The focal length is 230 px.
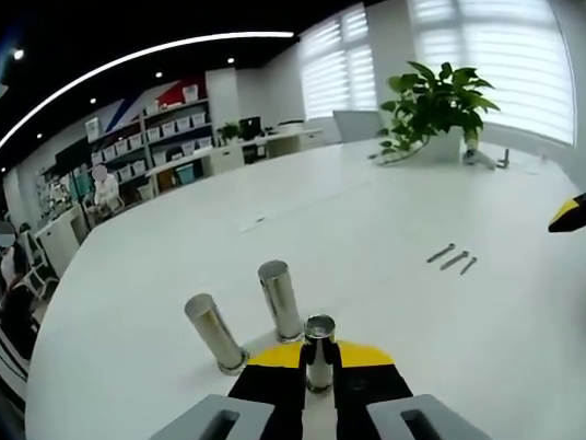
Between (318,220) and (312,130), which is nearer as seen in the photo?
(318,220)

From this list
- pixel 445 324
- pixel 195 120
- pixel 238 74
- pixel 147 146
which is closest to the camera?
pixel 445 324

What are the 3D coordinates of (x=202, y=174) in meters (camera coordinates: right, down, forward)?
(-1.806, -0.926, 4.344)

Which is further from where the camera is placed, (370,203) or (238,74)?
(238,74)

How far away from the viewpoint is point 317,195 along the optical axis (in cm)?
45.8

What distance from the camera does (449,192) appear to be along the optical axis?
38.8cm

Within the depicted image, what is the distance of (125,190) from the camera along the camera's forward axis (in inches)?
153.55

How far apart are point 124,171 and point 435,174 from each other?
5.163 meters

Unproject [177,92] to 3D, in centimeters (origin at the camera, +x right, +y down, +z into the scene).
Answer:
(-259.0, -285.1, 411.8)

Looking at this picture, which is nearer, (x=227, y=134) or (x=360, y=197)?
(x=360, y=197)

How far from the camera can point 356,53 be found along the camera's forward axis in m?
2.579

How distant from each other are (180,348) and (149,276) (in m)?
0.161

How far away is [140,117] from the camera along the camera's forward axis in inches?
145.21

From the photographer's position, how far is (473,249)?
8.47 inches

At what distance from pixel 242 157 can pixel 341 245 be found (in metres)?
2.595

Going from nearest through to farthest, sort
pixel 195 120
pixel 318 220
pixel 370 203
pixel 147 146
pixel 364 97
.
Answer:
pixel 318 220 → pixel 370 203 → pixel 364 97 → pixel 147 146 → pixel 195 120

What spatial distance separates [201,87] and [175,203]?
5.034 meters

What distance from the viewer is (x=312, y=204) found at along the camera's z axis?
418 millimetres

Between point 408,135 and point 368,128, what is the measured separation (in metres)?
0.756

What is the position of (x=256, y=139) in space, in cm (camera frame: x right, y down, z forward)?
(-53.0, -114.1, 313.4)

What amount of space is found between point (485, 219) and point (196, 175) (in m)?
4.690

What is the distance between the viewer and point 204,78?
14.086 feet

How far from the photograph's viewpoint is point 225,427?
0.146 feet
